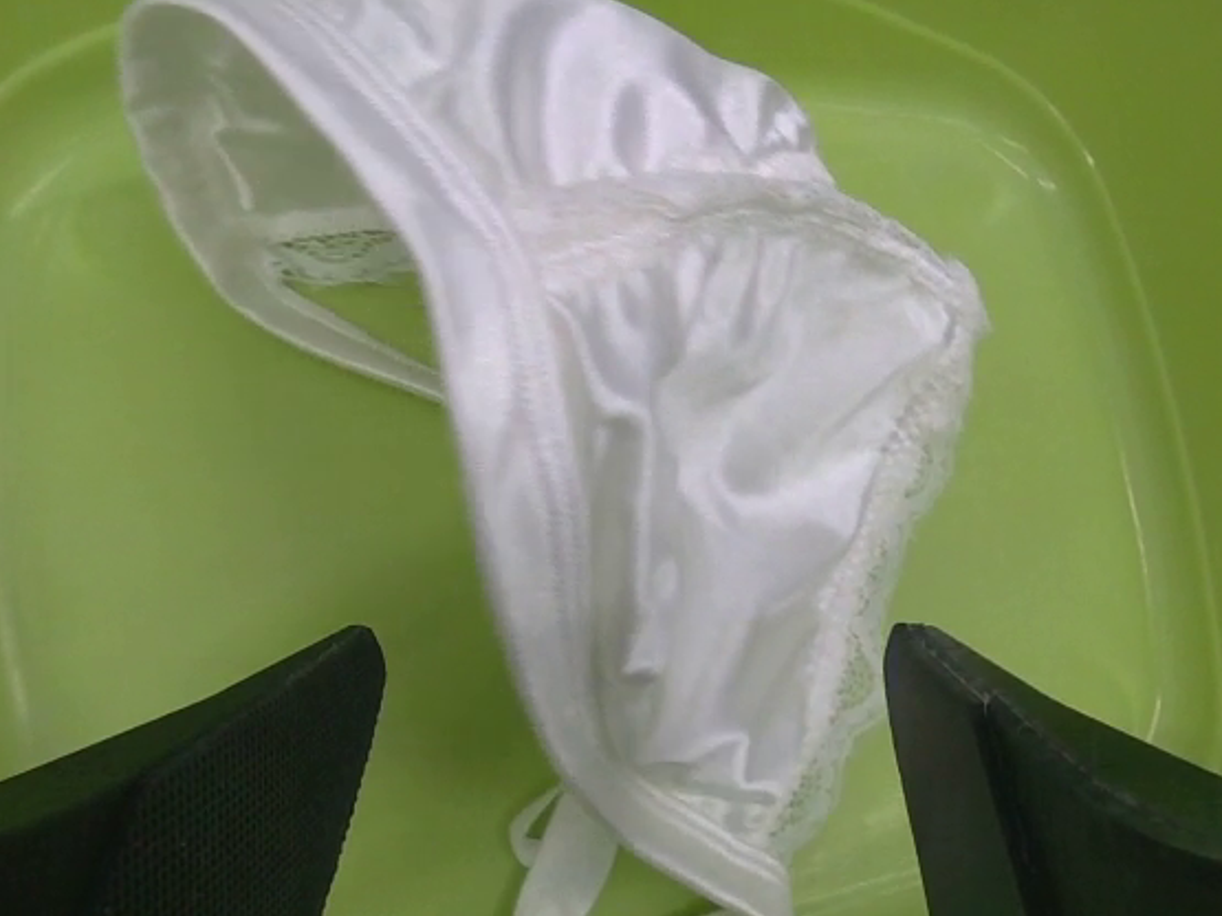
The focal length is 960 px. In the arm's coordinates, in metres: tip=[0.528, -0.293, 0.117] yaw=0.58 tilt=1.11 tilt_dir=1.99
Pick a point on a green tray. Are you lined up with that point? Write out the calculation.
Green tray: pixel (67, 428)
Where the gripper would land if lowered vertically: (598, 655)
Error right in the picture ≈ -0.106 m
Error up in the picture ≈ 0.052 m
Picture right, in the arm's axes = (cos(yaw), sin(yaw)) = (cos(0.58), sin(0.58)) = (0.836, 0.548)
Picture up, in the arm's axes = (-sin(yaw), cos(yaw)) = (-0.548, 0.836)
Move = error right · picture right + error up · picture up = -0.106 · (0.836, 0.548) + 0.052 · (-0.548, 0.836) = (-0.117, -0.015) m
Target = tip + move = (0.528, -0.293) + (-0.117, -0.015) = (0.411, -0.308) m
Distance to move = √((-0.117)² + (-0.015)²) = 0.118 m
Lined up (within 0.02 m)? 0.118 ≥ 0.02, so no
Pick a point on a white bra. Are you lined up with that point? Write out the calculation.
White bra: pixel (683, 428)
Where the gripper would land if lowered vertically: (598, 655)
Error right in the picture ≈ 0.017 m
Error up in the picture ≈ 0.045 m
Picture right, in the arm's axes = (cos(yaw), sin(yaw)) = (cos(0.58), sin(0.58)) = (0.836, 0.548)
Picture up, in the arm's axes = (-sin(yaw), cos(yaw)) = (-0.548, 0.836)
Move = error right · picture right + error up · picture up = 0.017 · (0.836, 0.548) + 0.045 · (-0.548, 0.836) = (-0.010, 0.047) m
Target = tip + move = (0.528, -0.293) + (-0.010, 0.047) = (0.518, -0.246) m
Distance to move = √((-0.010)² + 0.047²) = 0.048 m
Lined up (within 0.02 m)? 0.048 ≥ 0.02, so no
